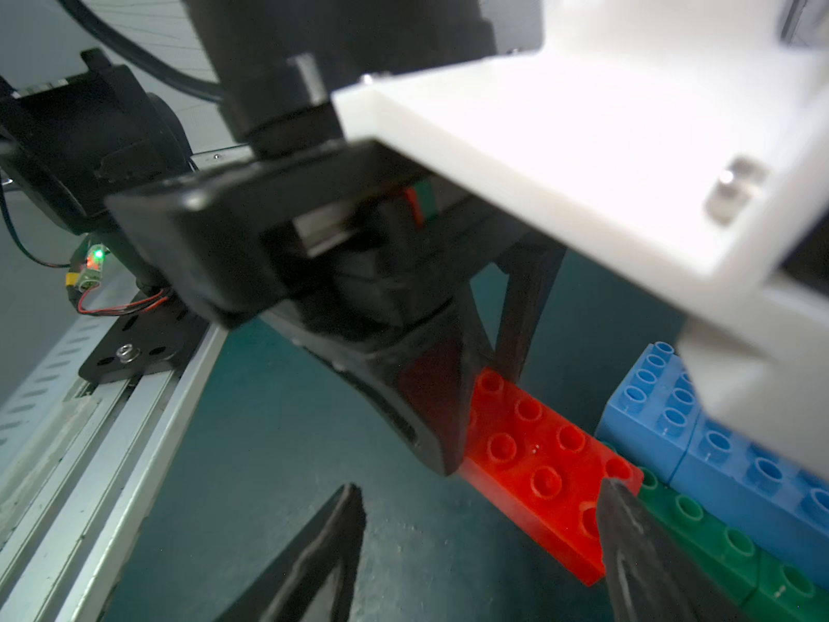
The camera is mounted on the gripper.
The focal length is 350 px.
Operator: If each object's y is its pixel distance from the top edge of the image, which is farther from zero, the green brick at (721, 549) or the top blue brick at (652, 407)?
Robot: the green brick
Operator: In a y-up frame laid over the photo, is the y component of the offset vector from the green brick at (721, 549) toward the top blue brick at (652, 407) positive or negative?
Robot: positive
